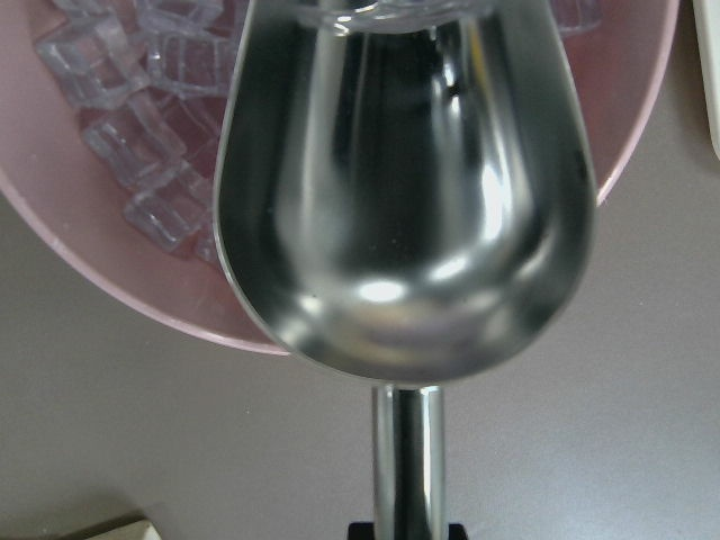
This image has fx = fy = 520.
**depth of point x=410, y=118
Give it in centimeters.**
It's about 13.9 centimeters away.

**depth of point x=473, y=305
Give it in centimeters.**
It's about 13.3 centimeters away.

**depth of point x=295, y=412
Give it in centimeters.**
It's about 28.5 centimeters away.

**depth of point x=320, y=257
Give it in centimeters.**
It's about 13.4 centimeters away.

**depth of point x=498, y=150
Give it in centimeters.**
It's about 13.8 centimeters away.

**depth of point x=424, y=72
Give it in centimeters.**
It's about 14.1 centimeters away.

